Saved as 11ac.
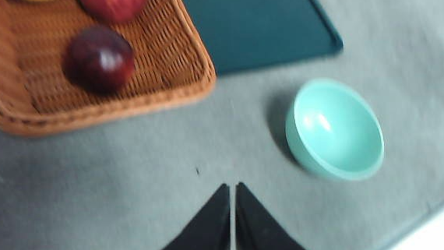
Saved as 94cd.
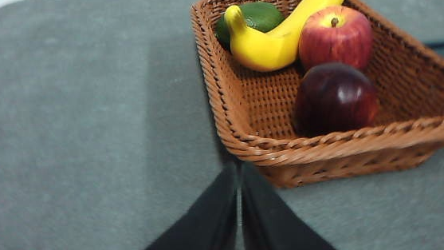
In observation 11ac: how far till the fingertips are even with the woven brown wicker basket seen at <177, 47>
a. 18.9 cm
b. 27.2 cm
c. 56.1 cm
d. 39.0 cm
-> b
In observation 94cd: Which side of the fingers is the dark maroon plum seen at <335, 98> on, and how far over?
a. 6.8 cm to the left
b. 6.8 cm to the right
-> b
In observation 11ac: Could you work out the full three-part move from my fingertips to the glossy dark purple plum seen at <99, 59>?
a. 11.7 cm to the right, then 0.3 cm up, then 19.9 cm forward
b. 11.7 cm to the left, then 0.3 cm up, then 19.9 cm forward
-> b
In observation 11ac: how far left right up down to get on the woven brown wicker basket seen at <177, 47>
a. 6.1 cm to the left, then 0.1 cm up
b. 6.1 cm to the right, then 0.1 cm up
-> a
